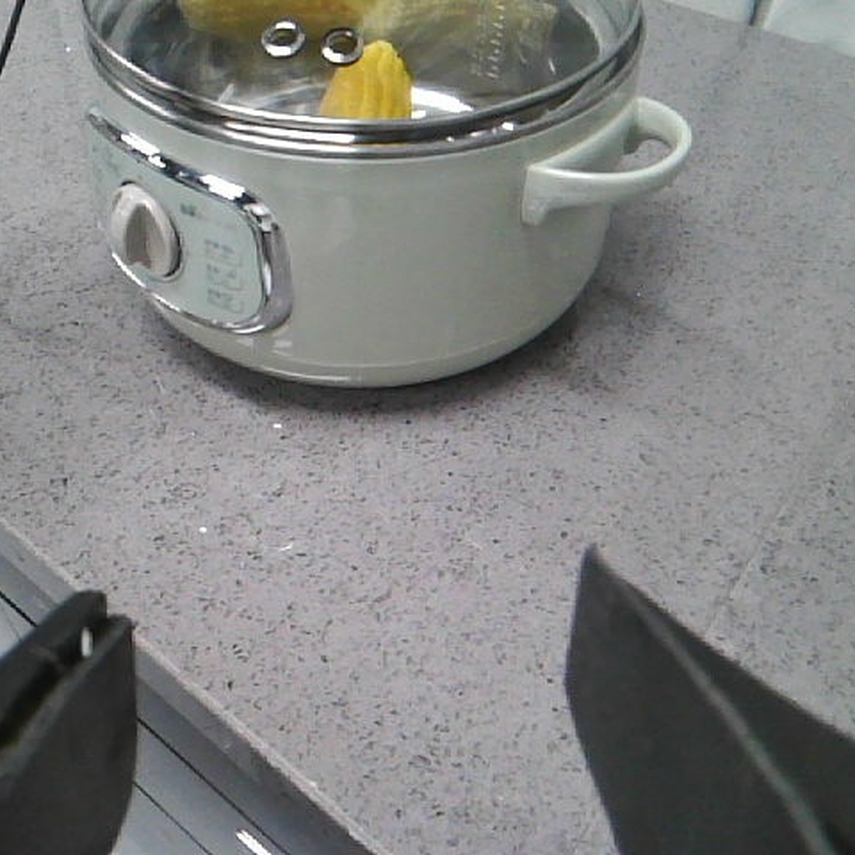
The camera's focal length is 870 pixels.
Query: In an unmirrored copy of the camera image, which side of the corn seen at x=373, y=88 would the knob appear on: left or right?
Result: left
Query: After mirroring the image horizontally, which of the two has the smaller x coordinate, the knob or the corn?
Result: the corn
